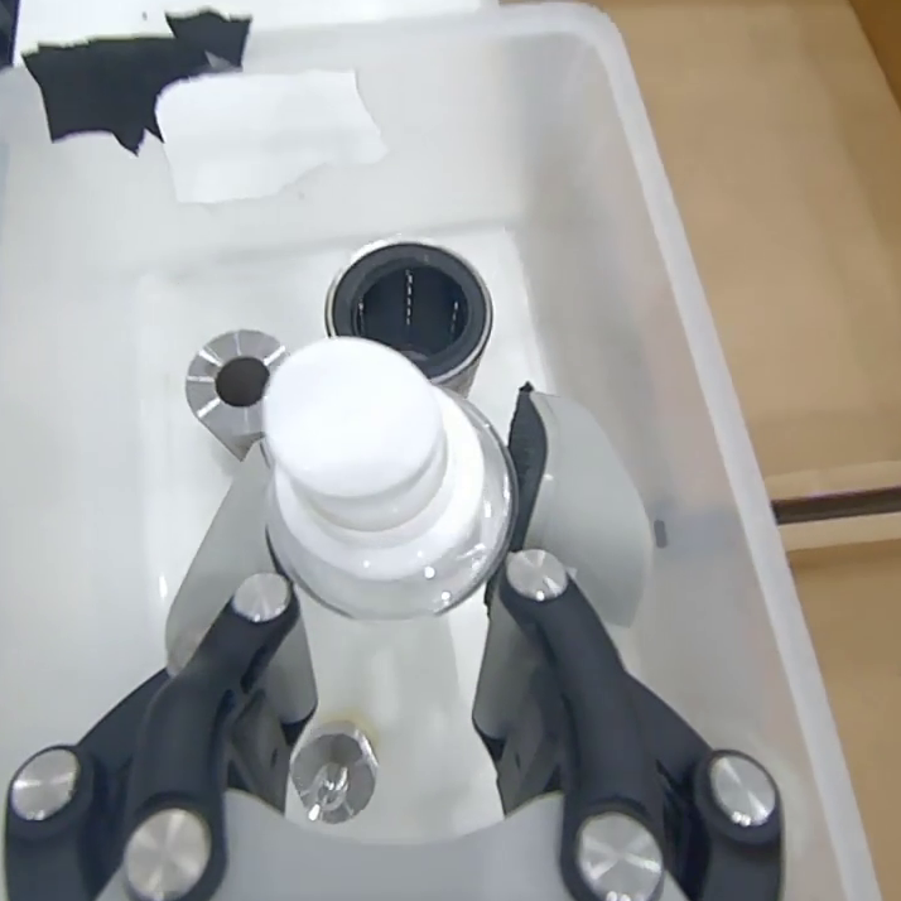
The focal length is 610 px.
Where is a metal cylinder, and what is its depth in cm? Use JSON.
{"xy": [231, 371], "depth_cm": 20.2}
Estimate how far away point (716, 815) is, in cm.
6.5
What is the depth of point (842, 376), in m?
0.255
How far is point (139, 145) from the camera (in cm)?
20.2
